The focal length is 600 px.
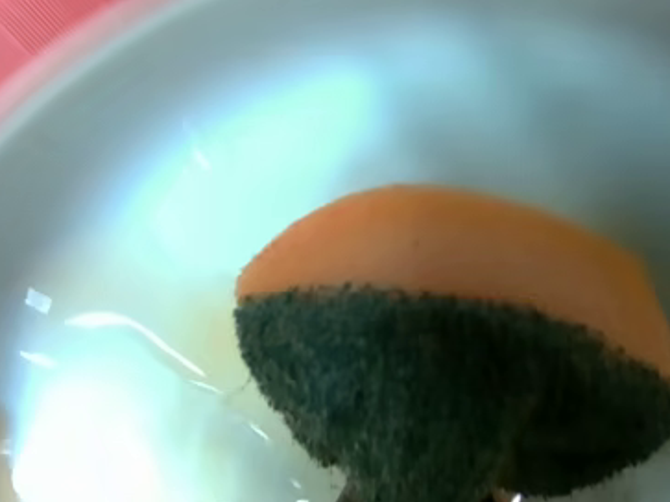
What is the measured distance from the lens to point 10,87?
92 millimetres

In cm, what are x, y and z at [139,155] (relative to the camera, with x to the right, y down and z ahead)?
(-2.7, -1.3, 9.1)

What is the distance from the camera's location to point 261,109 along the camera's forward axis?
0.294 feet

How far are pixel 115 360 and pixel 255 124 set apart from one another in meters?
0.04

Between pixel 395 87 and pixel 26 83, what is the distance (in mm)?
52

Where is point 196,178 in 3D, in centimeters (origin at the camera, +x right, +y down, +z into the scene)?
(-2.0, -1.1, 9.2)

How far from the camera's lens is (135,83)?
0.09m

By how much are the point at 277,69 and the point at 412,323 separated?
4.3 centimetres

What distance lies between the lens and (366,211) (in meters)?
0.09

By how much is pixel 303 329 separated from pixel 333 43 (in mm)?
42

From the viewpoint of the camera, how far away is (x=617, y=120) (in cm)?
9.1

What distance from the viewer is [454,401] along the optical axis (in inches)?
2.64

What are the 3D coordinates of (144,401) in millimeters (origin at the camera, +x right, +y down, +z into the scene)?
(-30, 25, 102)

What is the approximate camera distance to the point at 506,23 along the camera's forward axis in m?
0.09

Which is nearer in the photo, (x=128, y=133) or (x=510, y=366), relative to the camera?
(x=510, y=366)

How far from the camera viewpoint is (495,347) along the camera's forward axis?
65 millimetres

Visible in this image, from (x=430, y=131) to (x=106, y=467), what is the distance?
7.6cm

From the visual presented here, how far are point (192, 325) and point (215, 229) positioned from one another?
0.64 inches

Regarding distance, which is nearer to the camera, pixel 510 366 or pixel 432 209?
pixel 510 366

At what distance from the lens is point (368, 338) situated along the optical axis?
0.07 meters
